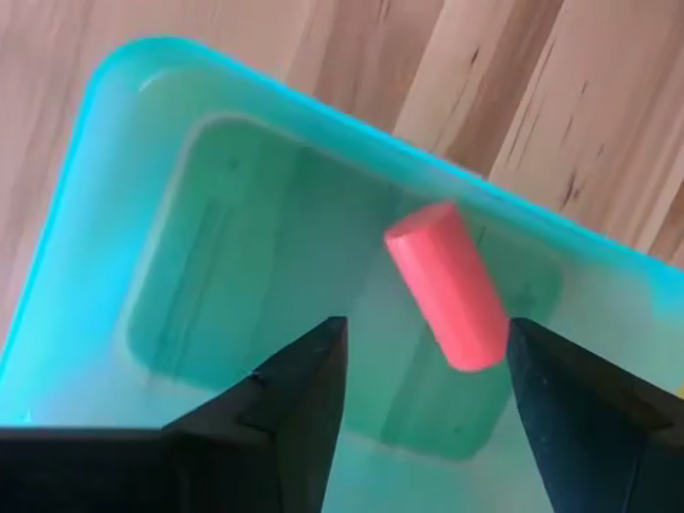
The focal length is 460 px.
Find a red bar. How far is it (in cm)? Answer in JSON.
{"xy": [449, 285], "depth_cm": 16.9}
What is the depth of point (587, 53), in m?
0.19
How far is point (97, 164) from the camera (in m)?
0.11
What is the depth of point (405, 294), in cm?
19.7
